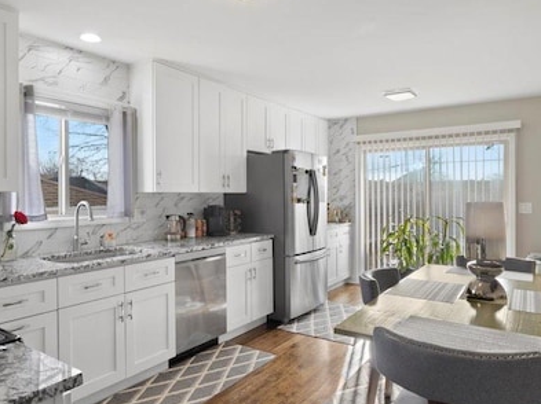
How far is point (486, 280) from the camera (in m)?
2.117
